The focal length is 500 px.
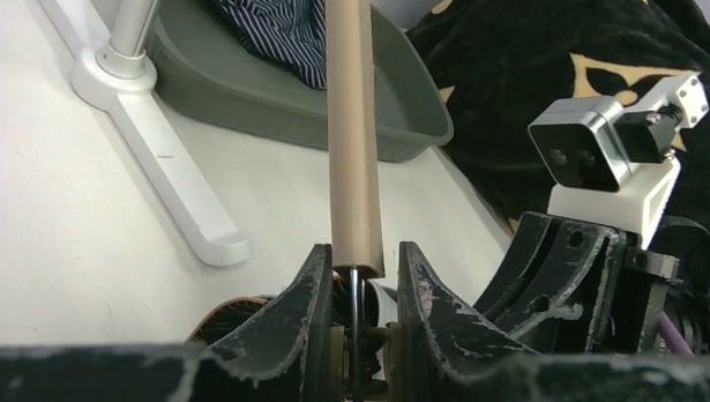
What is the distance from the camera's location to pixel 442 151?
0.668 meters

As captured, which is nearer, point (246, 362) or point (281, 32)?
point (246, 362)

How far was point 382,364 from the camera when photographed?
120 millimetres

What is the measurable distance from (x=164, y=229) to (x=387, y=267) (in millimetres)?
206

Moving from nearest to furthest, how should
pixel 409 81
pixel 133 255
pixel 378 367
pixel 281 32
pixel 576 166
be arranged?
1. pixel 378 367
2. pixel 576 166
3. pixel 133 255
4. pixel 281 32
5. pixel 409 81

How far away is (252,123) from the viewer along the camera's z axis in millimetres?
452

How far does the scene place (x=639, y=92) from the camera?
51.9 centimetres

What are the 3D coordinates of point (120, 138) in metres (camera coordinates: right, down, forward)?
(-0.179, -0.048, 0.386)

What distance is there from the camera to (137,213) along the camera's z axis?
1.171 ft

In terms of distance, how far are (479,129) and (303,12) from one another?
0.259 m

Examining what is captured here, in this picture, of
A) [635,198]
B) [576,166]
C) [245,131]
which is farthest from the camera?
[245,131]

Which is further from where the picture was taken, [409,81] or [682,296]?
[409,81]

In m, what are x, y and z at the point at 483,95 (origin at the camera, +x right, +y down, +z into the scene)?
(0.158, -0.130, 0.606)

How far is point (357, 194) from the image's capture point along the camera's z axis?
4.93 inches

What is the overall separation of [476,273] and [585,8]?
33.2 cm

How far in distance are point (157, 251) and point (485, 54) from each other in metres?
0.452

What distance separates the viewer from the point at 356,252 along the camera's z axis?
0.398ft

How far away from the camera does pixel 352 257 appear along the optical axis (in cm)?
12.1

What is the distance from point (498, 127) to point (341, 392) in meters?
0.532

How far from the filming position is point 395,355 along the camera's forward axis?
11.5 cm

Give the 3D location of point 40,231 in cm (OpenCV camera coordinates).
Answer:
(-19.2, 1.9, 31.2)

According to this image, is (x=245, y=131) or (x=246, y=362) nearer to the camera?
(x=246, y=362)

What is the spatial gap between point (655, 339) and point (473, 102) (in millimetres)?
446
